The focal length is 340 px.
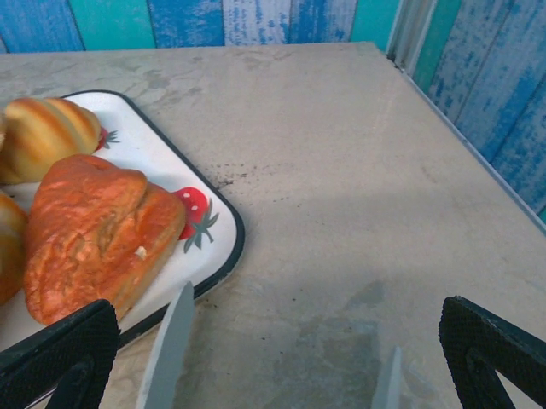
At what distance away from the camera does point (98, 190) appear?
0.664 ft

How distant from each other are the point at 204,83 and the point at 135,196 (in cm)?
22.7

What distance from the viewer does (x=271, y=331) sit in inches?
7.78

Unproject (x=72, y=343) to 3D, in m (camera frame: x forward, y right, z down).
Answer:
(0.076, -0.046, 0.033)

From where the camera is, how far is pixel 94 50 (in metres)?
0.441

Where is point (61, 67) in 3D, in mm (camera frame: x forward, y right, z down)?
(408, -261, -166)

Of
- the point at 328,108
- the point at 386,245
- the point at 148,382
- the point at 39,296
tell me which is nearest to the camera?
the point at 148,382

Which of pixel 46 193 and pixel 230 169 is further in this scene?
pixel 230 169

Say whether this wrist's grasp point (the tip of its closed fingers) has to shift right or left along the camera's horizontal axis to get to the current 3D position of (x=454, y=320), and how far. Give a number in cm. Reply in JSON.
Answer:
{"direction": "right", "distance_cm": 4.6}

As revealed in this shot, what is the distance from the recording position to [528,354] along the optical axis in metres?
0.065

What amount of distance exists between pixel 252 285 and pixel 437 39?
43.9 centimetres

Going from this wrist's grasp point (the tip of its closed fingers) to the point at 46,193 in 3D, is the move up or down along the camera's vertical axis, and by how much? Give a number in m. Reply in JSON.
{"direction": "up", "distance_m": 0.038}

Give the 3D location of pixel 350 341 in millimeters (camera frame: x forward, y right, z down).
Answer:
(196, 45, 82)

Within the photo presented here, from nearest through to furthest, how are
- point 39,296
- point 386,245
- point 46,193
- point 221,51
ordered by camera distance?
point 39,296 → point 46,193 → point 386,245 → point 221,51

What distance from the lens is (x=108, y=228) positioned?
0.660 feet

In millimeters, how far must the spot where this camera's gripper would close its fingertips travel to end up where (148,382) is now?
93

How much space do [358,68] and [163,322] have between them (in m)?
0.396

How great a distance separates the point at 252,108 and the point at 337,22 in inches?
9.22

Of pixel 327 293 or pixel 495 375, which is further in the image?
pixel 327 293

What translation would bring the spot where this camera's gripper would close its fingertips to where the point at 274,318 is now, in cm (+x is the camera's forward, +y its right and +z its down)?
(10.8, -0.1, 3.8)

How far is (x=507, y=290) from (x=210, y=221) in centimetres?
20.9

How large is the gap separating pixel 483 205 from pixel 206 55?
37.0 cm

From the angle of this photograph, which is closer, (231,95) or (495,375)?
(495,375)

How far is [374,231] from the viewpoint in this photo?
0.828 ft

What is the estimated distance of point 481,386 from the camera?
8.0cm

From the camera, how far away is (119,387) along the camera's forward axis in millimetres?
173

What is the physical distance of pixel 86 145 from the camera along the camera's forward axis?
281mm
